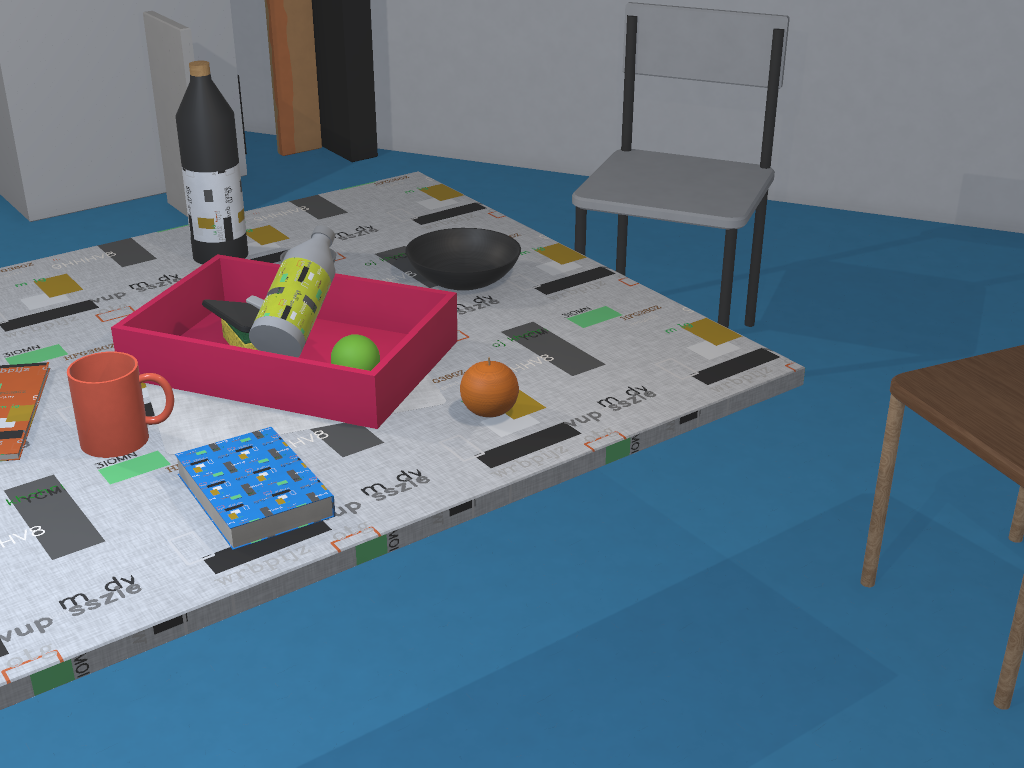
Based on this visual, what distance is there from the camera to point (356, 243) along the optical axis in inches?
84.25

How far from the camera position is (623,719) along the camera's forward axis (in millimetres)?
2254

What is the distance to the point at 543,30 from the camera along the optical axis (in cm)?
451.7

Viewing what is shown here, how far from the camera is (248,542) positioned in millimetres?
1398

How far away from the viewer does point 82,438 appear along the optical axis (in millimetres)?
1552

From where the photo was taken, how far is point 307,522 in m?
1.430

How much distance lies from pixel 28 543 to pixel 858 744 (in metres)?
1.438

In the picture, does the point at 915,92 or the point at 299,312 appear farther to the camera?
the point at 915,92

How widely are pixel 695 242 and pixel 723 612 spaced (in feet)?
6.164

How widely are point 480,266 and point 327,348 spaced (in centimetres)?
34.8

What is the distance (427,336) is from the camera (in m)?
1.717

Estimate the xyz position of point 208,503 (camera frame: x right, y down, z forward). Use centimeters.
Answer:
(-33.5, 13.2, 143.5)

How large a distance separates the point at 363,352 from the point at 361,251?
1.552ft

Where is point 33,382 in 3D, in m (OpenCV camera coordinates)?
(-0.625, -0.002, 1.696)

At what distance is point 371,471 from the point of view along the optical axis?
5.010 feet

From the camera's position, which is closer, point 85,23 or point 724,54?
point 724,54

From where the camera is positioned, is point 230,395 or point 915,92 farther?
point 915,92
